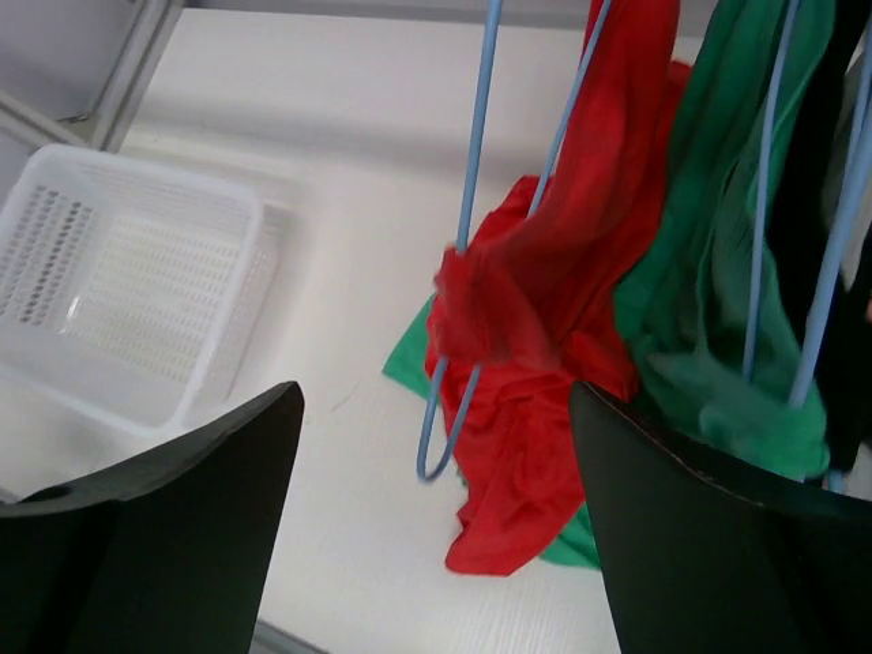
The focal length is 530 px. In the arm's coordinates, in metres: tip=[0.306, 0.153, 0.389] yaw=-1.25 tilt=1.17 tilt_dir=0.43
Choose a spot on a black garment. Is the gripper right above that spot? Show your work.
Black garment: at (797, 232)
Spot straight below the gripper: (530, 453)
Offset right in the picture ≈ 0.134 m
Offset up in the picture ≈ 0.076 m
Picture right, in the arm's axes = (cos(yaw), sin(yaw)) = (cos(-1.25), sin(-1.25)) = (0.315, -0.949)
Picture up, in the arm's axes = (-sin(yaw), cos(yaw)) = (0.949, 0.315)
Move = offset right × picture right + offset up × picture up = 0.134 × (0.315, -0.949) + 0.076 × (0.949, 0.315) = (0.114, -0.103) m
New position = tip + move = (0.306, 0.153) + (0.114, -0.103) = (0.420, 0.050) m
Length of the move = √(0.114² + (-0.103)²) = 0.154 m
Lined up (within 0.02 m)? 0.154 ≥ 0.02, so no
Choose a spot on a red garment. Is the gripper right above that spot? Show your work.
Red garment: at (522, 307)
Spot straight below the gripper: (530, 453)
Offset right in the picture ≈ 0.021 m
Offset up in the picture ≈ 0.046 m
Picture right, in the arm's axes = (cos(yaw), sin(yaw)) = (cos(-1.25), sin(-1.25)) = (0.315, -0.949)
Picture up, in the arm's axes = (-sin(yaw), cos(yaw)) = (0.949, 0.315)
Move = offset right × picture right + offset up × picture up = 0.021 × (0.315, -0.949) + 0.046 × (0.949, 0.315) = (0.050, -0.005) m
New position = tip + move = (0.306, 0.153) + (0.050, -0.005) = (0.356, 0.148) m
Length of the move = √(0.050² + (-0.005)²) = 0.050 m
Lined up (within 0.02 m)? 0.050 ≥ 0.02, so no
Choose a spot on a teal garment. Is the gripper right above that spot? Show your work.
Teal garment: at (683, 300)
Spot straight below the gripper: (530, 453)
Offset right in the picture ≈ 0.124 m
Offset up in the picture ≈ 0.106 m
Picture right, in the arm's axes = (cos(yaw), sin(yaw)) = (cos(-1.25), sin(-1.25)) = (0.315, -0.949)
Picture up, in the arm's axes = (-sin(yaw), cos(yaw)) = (0.949, 0.315)
Move = offset right × picture right + offset up × picture up = 0.124 × (0.315, -0.949) + 0.106 × (0.949, 0.315) = (0.140, -0.084) m
New position = tip + move = (0.306, 0.153) + (0.140, -0.084) = (0.446, 0.069) m
Length of the move = √(0.140² + (-0.084)²) = 0.163 m
Lined up (within 0.02 m)? 0.163 ≥ 0.02, so no
